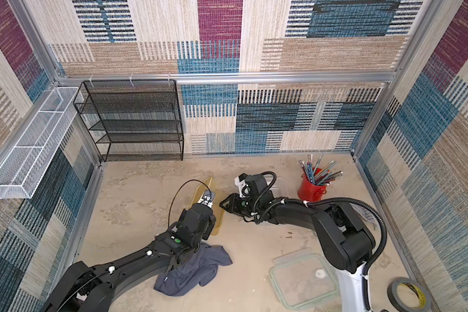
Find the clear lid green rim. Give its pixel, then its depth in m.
(299, 279), 0.879 m
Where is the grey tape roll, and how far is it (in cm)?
(393, 285), 83.7 cm
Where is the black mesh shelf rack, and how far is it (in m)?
(128, 119), 1.117 m
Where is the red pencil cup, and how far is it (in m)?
(309, 191), 1.036 m
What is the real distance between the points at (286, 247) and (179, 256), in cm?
46.9
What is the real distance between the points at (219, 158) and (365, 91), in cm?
63.7
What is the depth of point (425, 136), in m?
0.856
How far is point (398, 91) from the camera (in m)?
0.984
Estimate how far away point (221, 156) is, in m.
1.265
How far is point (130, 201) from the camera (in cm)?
107.4
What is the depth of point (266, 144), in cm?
124.3
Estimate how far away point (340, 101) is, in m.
1.069
